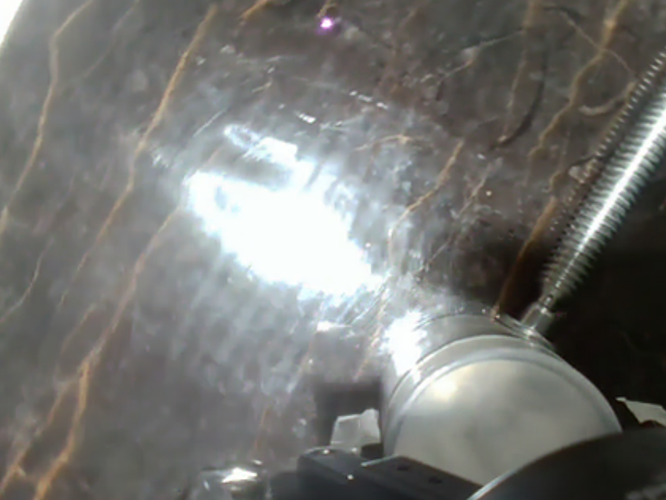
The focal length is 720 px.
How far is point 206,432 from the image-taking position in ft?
0.898

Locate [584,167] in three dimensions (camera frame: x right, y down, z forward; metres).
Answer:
(0.094, -0.031, 0.265)

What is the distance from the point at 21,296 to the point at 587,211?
21.2 cm

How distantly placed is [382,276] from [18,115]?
151 mm

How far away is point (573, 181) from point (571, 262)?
3.6 centimetres

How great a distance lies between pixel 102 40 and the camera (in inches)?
10.95

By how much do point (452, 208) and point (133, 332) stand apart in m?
0.129

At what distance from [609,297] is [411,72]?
112 mm

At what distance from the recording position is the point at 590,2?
0.873 feet

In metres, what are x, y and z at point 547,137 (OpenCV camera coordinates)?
(0.080, -0.042, 0.266)

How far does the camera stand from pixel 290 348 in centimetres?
27.2

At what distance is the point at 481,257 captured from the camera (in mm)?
268

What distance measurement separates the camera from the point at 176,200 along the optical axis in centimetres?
27.5

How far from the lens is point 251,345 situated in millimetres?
273

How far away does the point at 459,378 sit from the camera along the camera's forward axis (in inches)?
7.62

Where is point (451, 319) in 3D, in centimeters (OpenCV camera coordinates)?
(4.2, 2.5, 25.5)

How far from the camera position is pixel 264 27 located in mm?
274

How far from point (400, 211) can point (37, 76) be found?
14.6cm
